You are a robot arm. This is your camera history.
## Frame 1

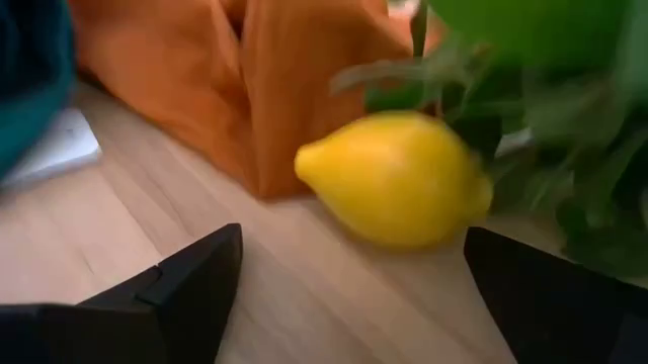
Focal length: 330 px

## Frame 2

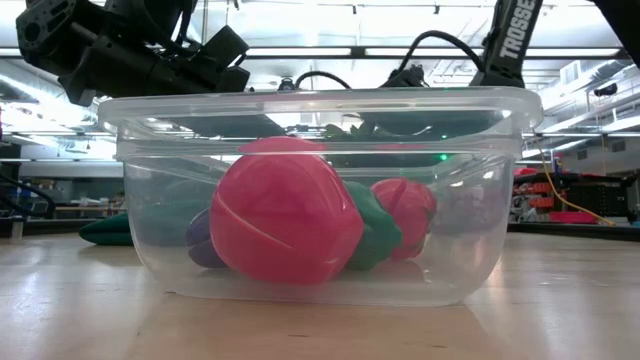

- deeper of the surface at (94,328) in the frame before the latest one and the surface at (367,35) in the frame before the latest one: the surface at (367,35) in the frame before the latest one
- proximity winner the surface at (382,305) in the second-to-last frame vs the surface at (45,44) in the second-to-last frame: the surface at (382,305) in the second-to-last frame
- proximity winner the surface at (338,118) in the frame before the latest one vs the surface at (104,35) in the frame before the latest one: the surface at (338,118) in the frame before the latest one
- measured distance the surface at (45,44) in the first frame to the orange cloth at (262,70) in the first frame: 9.8 centimetres
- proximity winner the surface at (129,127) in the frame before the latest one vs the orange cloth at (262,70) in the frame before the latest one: the orange cloth at (262,70) in the frame before the latest one
